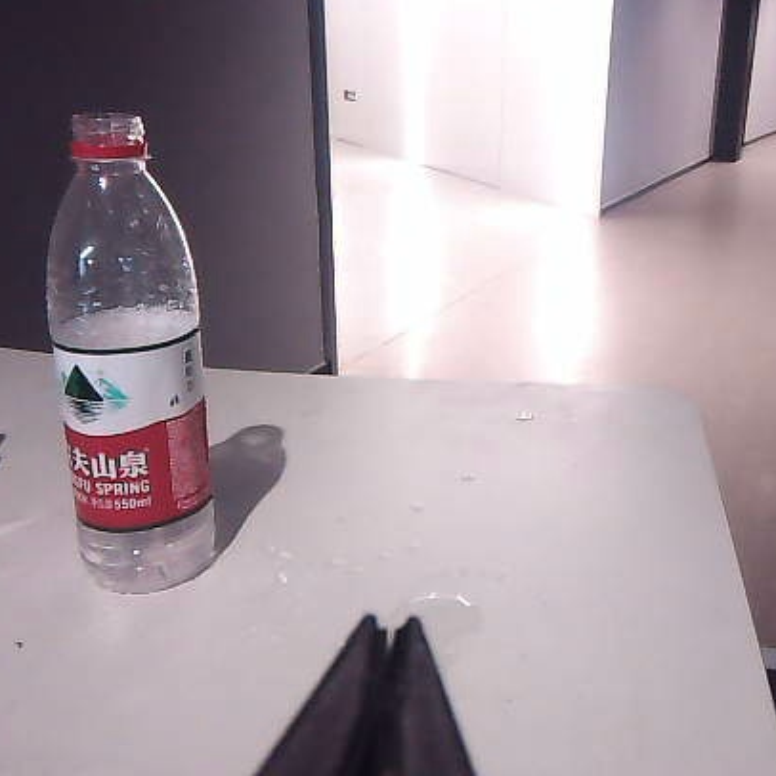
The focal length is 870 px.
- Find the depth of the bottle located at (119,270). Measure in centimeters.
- 38.1 cm.
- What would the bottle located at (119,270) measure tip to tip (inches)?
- 9.1 in.
